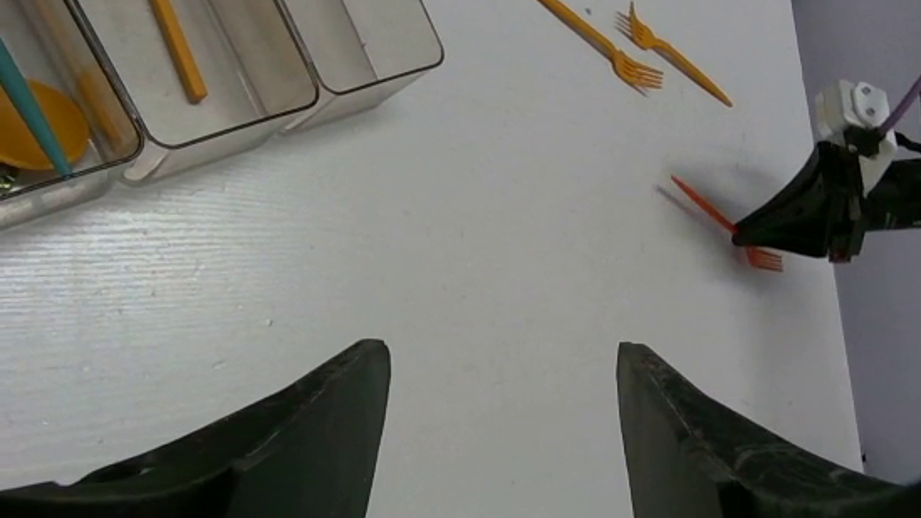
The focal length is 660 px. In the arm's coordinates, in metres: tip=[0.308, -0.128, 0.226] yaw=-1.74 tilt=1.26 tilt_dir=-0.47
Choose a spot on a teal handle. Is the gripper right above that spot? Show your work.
Teal handle: at (36, 116)
Spot straight below the gripper: (200, 403)
Gap right in the picture ≈ -0.083 m
Gap up in the picture ≈ 0.101 m
Picture right, in the arm's axes = (cos(yaw), sin(yaw)) = (cos(-1.74), sin(-1.74)) = (-0.168, -0.986)
Picture up, in the arm's axes = (-sin(yaw), cos(yaw)) = (0.986, -0.168)
Move = gap right × picture right + gap up × picture up = -0.083 × (-0.168, -0.986) + 0.101 × (0.986, -0.168) = (0.114, 0.065) m
New position = tip + move = (0.308, -0.128) + (0.114, 0.065) = (0.422, -0.063) m
Length of the move = √(0.114² + 0.065²) = 0.131 m
Lined up (within 0.02 m)? 0.131 ≥ 0.02, so no
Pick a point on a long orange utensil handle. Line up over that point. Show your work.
Long orange utensil handle: at (185, 62)
Spot straight below the gripper: (200, 403)
Gap right in the picture ≈ -0.031 m
Gap up in the picture ≈ 0.157 m
Picture right, in the arm's axes = (cos(yaw), sin(yaw)) = (cos(-1.74), sin(-1.74)) = (-0.168, -0.986)
Picture up, in the arm's axes = (-sin(yaw), cos(yaw)) = (0.986, -0.168)
Move = gap right × picture right + gap up × picture up = -0.031 × (-0.168, -0.986) + 0.157 × (0.986, -0.168) = (0.160, 0.004) m
New position = tip + move = (0.308, -0.128) + (0.160, 0.004) = (0.468, -0.124) m
Length of the move = √(0.160² + 0.004²) = 0.160 m
Lined up before moving (within 0.02 m)? 0.160 ≥ 0.02, so no
